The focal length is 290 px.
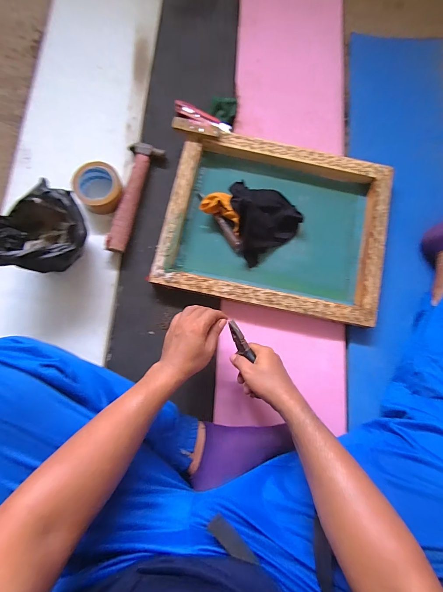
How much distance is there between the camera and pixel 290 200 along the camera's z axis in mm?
668

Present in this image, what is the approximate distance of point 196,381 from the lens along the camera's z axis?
0.603 metres

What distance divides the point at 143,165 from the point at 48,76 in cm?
31.3

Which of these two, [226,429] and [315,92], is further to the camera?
[315,92]

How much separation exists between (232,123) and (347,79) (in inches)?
12.30

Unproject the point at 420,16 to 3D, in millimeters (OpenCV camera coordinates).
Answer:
(548, -765, 804)

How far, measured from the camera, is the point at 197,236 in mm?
657

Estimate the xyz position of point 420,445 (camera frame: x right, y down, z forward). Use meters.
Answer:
(0.308, 0.231, 0.453)

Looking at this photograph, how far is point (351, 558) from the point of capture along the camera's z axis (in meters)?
0.327

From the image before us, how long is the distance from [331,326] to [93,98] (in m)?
0.762

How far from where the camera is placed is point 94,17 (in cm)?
70.2

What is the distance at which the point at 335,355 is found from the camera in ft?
2.043

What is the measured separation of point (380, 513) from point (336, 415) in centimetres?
26.2

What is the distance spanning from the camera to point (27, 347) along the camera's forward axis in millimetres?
459

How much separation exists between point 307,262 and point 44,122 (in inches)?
26.36

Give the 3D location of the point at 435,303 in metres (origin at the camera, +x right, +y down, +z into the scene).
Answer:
(0.433, 0.016, 0.593)

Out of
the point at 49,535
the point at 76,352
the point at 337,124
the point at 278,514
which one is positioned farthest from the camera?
the point at 337,124

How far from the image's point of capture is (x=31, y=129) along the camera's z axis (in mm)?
659

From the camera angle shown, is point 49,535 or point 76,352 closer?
point 49,535

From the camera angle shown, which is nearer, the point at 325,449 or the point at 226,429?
the point at 325,449

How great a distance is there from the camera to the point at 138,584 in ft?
1.053

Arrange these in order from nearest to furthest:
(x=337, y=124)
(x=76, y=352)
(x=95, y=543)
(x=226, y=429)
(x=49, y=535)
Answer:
(x=49, y=535), (x=95, y=543), (x=226, y=429), (x=76, y=352), (x=337, y=124)

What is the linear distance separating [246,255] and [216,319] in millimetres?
182
